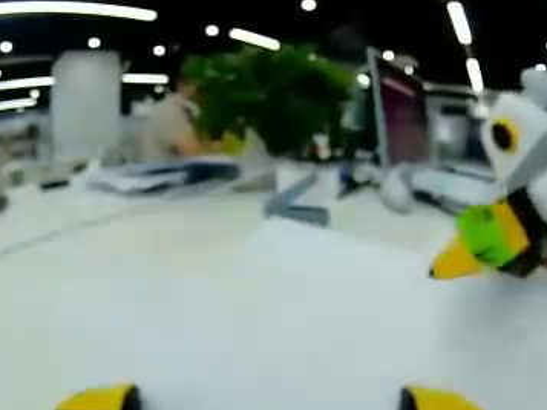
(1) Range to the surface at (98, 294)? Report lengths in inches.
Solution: 7.7
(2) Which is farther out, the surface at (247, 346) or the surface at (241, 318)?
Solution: surface at (241, 318)
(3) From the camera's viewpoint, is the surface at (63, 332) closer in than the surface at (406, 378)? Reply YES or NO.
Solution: NO
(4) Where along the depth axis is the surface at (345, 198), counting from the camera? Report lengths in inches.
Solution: 20.0
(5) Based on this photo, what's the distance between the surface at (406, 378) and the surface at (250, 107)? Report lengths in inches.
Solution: 17.5
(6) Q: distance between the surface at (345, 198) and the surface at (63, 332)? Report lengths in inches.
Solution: 17.2
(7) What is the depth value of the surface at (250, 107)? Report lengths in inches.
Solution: 19.3
